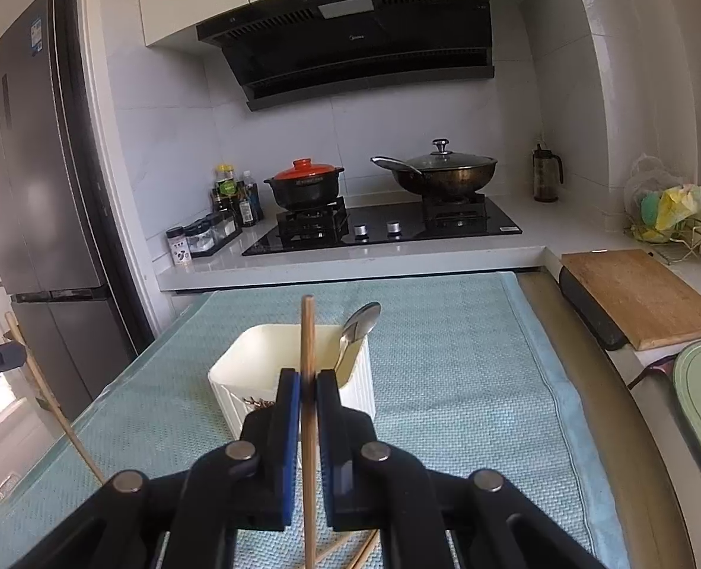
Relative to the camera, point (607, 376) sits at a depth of 44 cm.
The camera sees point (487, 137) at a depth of 120 cm.
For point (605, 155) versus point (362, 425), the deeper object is point (605, 155).
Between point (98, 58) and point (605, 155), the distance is 136 cm.
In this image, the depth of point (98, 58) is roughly 66 cm.
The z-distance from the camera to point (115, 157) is 78 cm.
